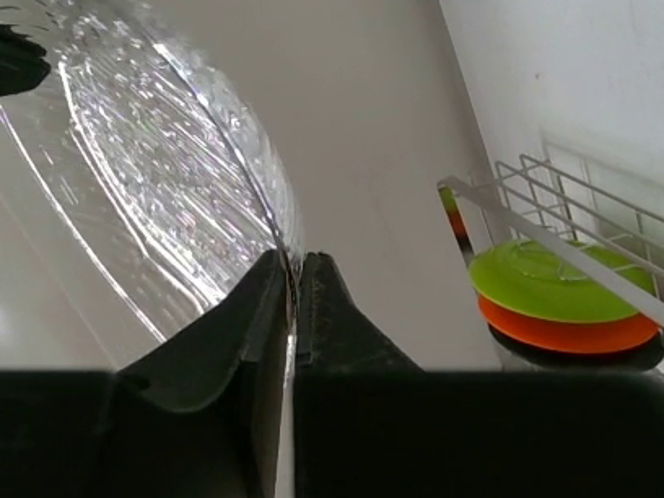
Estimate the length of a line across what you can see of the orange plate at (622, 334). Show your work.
Real size ≈ 12.5 cm
Opposite edges: (488, 320), (649, 338)
Apparent size = sqrt((649 - 488)^2 + (338 - 320)^2) = 162 px
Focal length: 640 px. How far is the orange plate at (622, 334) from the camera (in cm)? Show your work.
Distance from the camera = focal length * real size / apparent size = 640 * 12.5 / 162 = 49.4 cm
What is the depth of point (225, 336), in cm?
9.2
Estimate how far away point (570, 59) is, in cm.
52.7
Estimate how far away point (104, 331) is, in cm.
75.8
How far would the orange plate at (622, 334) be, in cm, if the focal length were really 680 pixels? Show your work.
Distance from the camera = focal length * real size / apparent size = 680 * 12.5 / 162 = 52.5 cm
